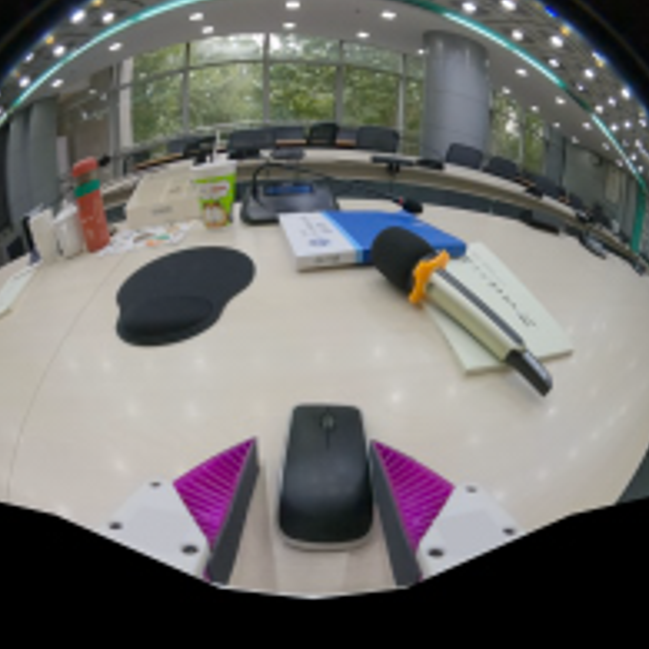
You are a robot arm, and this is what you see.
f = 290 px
**Question:** Pick the nearer of the pale table at column 141, row 414 and the point at column 98, row 257.
a. the point at column 98, row 257
b. the pale table at column 141, row 414
**Answer:** b.

**Question:** What's the z-distance of the point at column 261, row 198 from the camera?
a. 326mm
b. 570mm
**Answer:** b.

**Question:** Less than 90mm from the camera: is that where the black computer mouse at column 327, row 474 is?
a. No
b. Yes
**Answer:** a.

**Question:** Compare the point at column 131, row 450 with the blue-and-white box at column 327, row 241: which one is closer to the camera?
a. the blue-and-white box at column 327, row 241
b. the point at column 131, row 450
**Answer:** b.

**Question:** Which object has the greater depth, the point at column 490, row 424 or the point at column 211, row 324?
a. the point at column 490, row 424
b. the point at column 211, row 324
**Answer:** b.

**Question:** Find the distance between the point at column 401, row 294 and the camera.
a. 81mm
b. 370mm
c. 173mm
d. 788mm
**Answer:** b.

